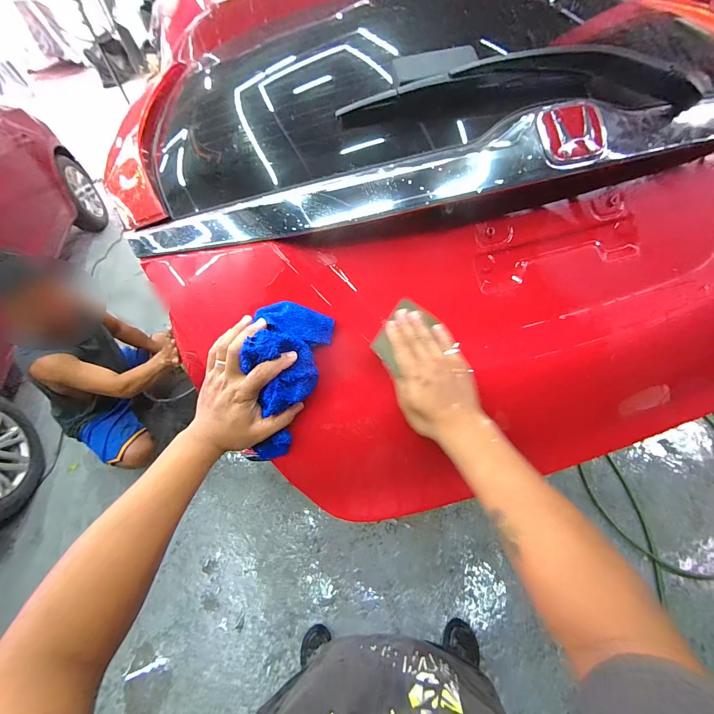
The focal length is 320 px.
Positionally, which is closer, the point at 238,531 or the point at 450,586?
the point at 450,586

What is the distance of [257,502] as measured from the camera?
57.55 inches

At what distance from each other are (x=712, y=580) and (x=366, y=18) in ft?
6.634

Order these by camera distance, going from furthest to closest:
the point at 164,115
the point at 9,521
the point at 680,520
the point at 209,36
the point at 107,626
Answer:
the point at 9,521, the point at 680,520, the point at 209,36, the point at 164,115, the point at 107,626

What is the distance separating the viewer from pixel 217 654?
1.184m

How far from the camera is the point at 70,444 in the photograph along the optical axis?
1.707 meters

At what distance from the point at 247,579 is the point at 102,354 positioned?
1.090m

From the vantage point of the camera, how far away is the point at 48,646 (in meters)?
0.266

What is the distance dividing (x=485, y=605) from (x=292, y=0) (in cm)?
180.2

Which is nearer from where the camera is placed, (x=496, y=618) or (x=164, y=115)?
(x=164, y=115)

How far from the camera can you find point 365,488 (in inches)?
18.93

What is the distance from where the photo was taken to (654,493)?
54.56 inches

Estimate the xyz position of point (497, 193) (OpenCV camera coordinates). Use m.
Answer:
(0.193, -0.224, 0.437)

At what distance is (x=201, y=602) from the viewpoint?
4.074 ft

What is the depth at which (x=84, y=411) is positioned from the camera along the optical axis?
137.8 cm

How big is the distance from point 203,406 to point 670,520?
1.851 meters

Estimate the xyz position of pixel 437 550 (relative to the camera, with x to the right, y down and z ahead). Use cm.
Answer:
(32.6, 78.1, 128.2)

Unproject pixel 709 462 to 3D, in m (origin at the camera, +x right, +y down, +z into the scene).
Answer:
(1.583, 0.472, 1.427)

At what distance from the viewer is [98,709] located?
1112mm

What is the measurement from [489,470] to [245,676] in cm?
139.8

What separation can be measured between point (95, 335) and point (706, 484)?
268.5 centimetres

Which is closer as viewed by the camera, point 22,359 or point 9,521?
point 22,359

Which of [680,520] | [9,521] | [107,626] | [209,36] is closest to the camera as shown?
[107,626]
